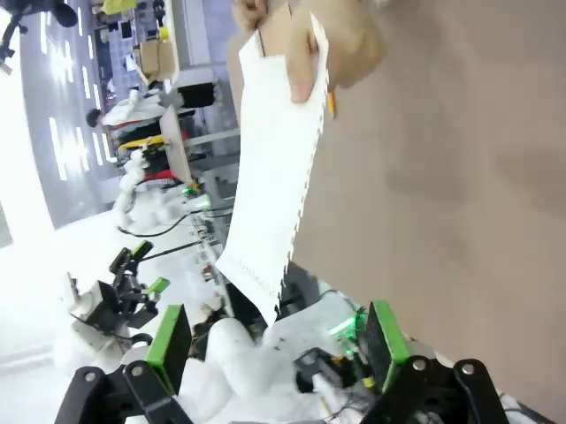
Report the depth value at the point at (480, 122).
Answer:
0.8 ft
Which of the point at (80, 197) and the point at (19, 124) is the camera farther from?
Answer:
The point at (80, 197)
Guess how far the point at (190, 213) is from the lens.
Answer:
8.3 ft
Looking at this photo, what's the depth of the point at (31, 337)?
Answer:
9.7 ft
